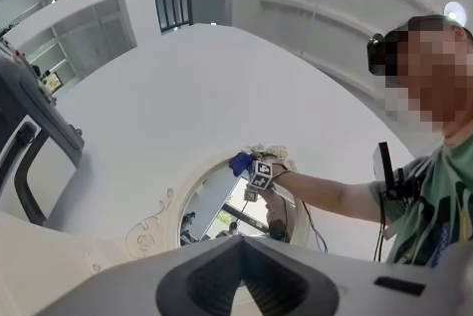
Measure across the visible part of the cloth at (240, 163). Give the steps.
Physical size: about 11.4 cm
Opposite edges: (231, 169), (254, 156)
Size in pixels = sqrt((254 - 231)^2 + (169 - 156)^2) = 26 px
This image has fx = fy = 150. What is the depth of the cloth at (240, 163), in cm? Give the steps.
Distance = focal length * physical size / size in pixels = 150 * 11.4 / 26 = 65.8 cm
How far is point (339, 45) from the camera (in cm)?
324.8
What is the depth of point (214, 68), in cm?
117.5
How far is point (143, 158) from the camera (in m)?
0.663
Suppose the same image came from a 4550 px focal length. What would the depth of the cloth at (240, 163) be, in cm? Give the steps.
Distance = focal length * physical size / size in pixels = 4550 * 11.4 / 26 = 1995.0 cm
